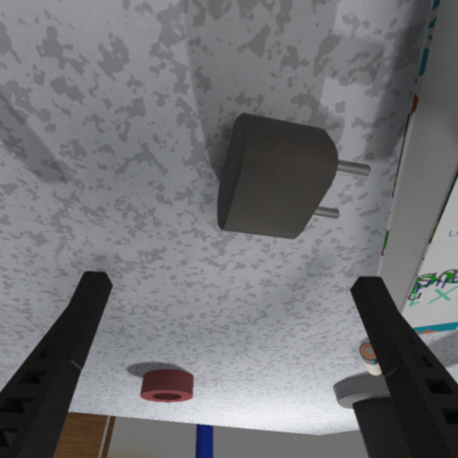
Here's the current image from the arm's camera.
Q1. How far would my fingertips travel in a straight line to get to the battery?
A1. 18.2 cm

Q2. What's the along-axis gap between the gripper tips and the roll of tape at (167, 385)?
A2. 0.5 cm

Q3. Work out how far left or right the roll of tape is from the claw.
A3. left: 5.7 cm

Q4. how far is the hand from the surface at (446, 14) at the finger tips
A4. 10.1 cm

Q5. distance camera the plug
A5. 6.8 cm

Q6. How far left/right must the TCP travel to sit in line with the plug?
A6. right: 1.1 cm

